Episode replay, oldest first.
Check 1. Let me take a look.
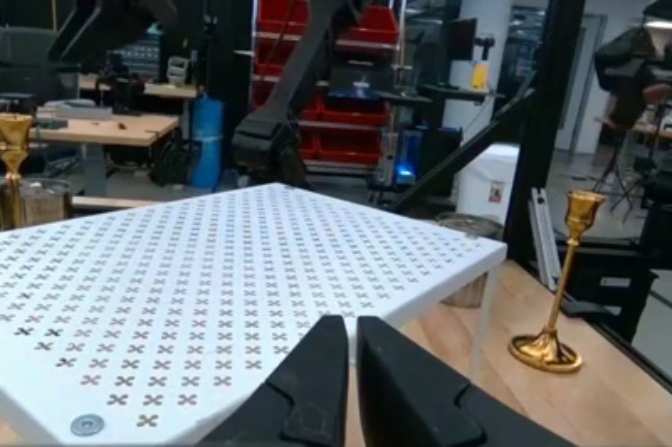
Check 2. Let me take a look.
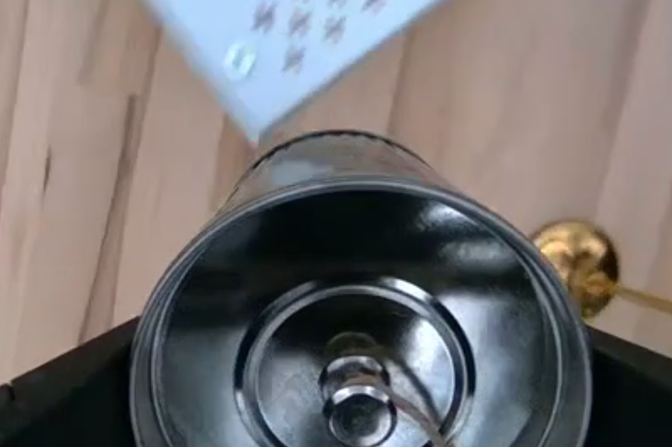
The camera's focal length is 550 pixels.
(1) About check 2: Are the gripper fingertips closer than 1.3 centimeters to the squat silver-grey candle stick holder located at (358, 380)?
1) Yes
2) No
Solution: 2)
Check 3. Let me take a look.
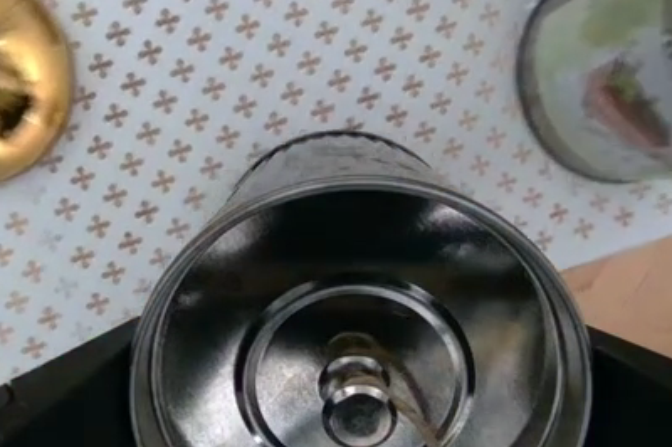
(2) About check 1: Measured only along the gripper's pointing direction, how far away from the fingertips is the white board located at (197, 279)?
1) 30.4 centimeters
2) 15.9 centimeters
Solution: 2)
